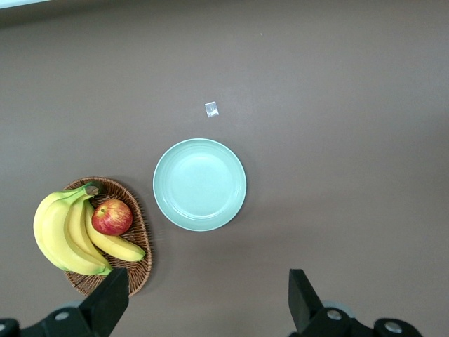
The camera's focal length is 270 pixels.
Left or right: which direction should I push the red-yellow apple to close its gap with the photo's centre line? Right
With x increasing rightward, is the step dx from the image centre to the red-yellow apple positive? No
